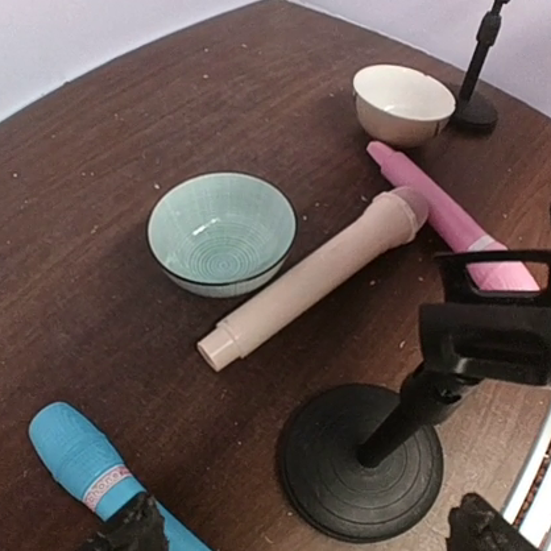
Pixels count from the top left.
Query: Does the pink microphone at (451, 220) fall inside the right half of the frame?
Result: yes
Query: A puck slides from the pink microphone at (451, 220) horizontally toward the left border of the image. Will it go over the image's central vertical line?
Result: yes
